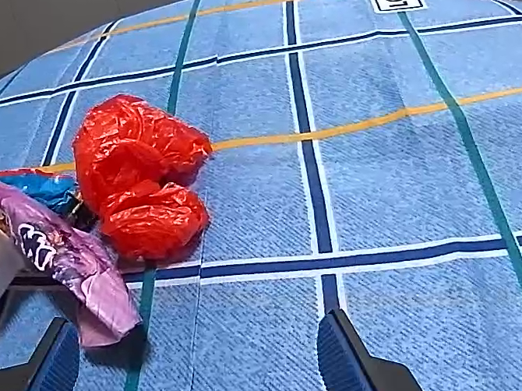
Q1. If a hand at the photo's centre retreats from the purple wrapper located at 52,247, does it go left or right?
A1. Right

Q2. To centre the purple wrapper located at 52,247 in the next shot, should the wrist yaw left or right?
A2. Left

